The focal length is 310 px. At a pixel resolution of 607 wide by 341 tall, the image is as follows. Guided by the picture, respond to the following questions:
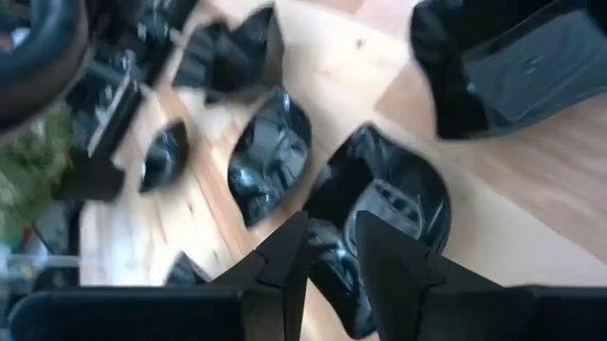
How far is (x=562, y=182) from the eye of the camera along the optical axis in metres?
0.132

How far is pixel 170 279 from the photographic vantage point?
258 millimetres

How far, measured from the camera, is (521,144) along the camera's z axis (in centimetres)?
14.6

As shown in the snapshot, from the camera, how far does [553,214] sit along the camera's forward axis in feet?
0.430

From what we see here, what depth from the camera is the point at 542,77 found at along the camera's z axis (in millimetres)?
133

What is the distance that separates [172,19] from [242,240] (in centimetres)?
44.3

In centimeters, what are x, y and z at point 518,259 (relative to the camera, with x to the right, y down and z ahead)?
(9.4, 3.8, 13.5)

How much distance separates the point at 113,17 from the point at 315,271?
54.9 centimetres

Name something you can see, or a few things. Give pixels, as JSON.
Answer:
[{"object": "glossy black plate", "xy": [380, 213]}]

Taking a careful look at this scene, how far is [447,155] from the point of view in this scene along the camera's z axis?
169 mm

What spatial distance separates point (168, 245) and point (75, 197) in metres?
0.230

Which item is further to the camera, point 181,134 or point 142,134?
point 142,134

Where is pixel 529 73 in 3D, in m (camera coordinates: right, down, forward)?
(0.100, -0.045, 0.136)

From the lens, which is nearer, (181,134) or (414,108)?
(414,108)

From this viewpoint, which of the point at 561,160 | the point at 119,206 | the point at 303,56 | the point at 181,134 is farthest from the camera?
the point at 119,206

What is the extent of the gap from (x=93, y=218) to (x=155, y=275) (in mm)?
316

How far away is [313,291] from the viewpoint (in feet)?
0.659

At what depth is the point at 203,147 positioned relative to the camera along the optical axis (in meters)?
0.360
